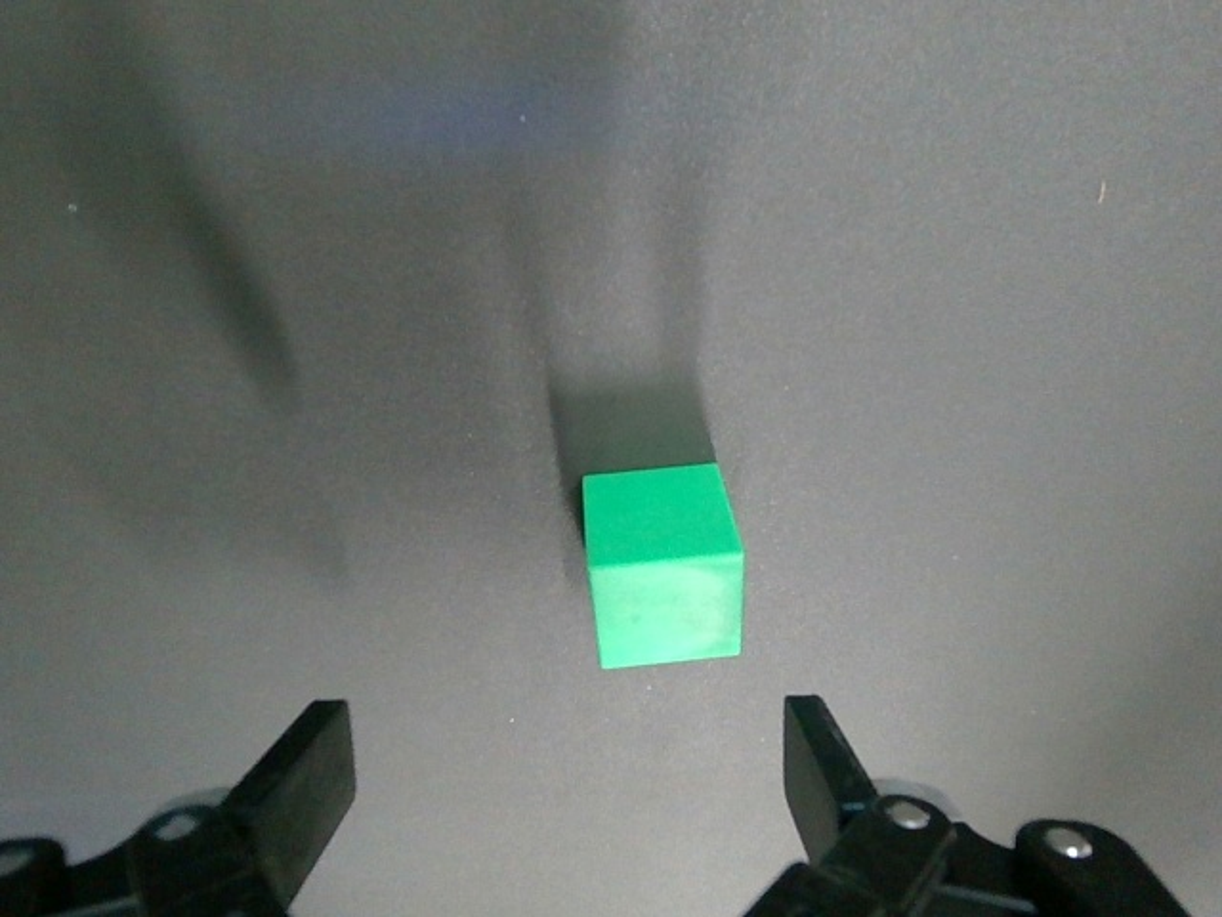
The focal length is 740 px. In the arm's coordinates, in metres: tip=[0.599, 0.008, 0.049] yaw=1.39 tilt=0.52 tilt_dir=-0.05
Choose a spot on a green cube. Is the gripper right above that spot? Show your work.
Green cube: pixel (663, 549)
Going straight down, the gripper lands at: (563, 571)
Offset right in the picture ≈ 0.024 m
Offset up in the picture ≈ 0.033 m
Picture right, in the arm's axes = (cos(yaw), sin(yaw)) = (cos(1.39), sin(1.39)) = (0.180, 0.984)
Picture up, in the arm's axes = (-sin(yaw), cos(yaw)) = (-0.984, 0.180)
Move = offset right × picture right + offset up × picture up = 0.024 × (0.180, 0.984) + 0.033 × (-0.984, 0.180) = (-0.028, 0.030) m
Target = tip + move = (0.599, 0.008) + (-0.028, 0.030) = (0.571, 0.038) m
Length of the move = √((-0.028)² + 0.030²) = 0.041 m
Lined up (within 0.02 m)? 0.041 ≥ 0.02, so no
